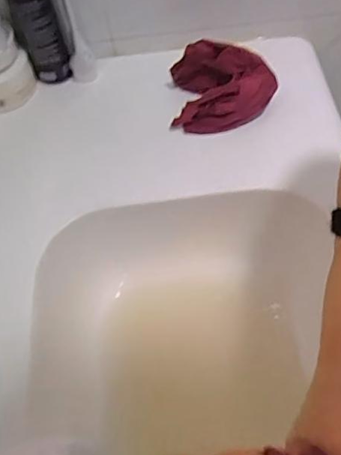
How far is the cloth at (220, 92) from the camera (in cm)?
62.0
